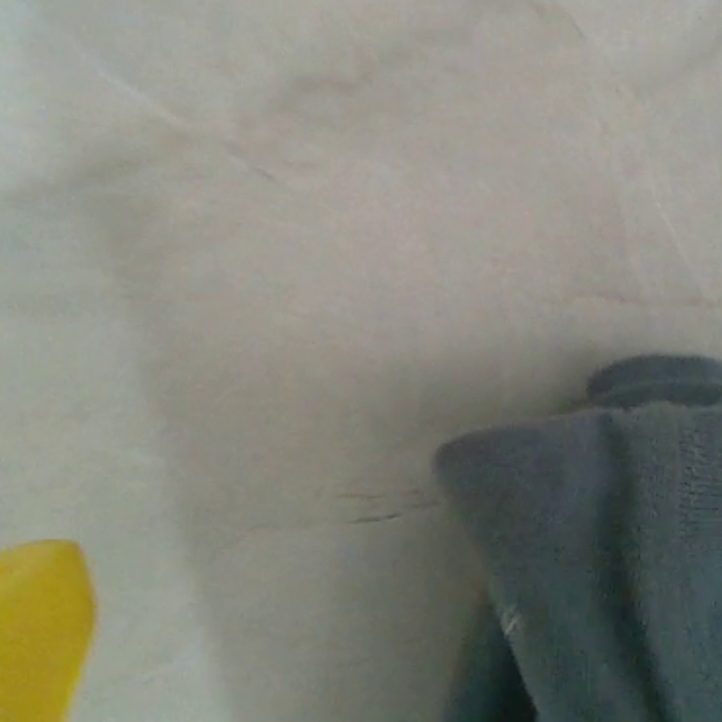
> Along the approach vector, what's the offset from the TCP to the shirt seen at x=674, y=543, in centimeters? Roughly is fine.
The shirt seen at x=674, y=543: 2 cm.
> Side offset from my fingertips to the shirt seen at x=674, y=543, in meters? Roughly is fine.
From here, 0.04 m right.
